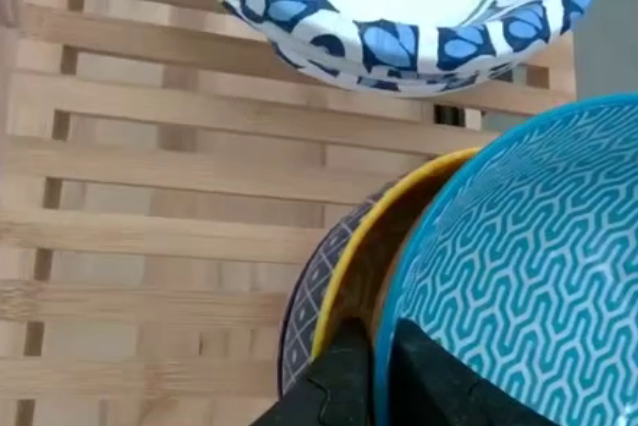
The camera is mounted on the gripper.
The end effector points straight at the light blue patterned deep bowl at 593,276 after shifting 66 mm right and 3 mm up.
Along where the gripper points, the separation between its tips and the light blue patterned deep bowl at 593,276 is 32 mm.
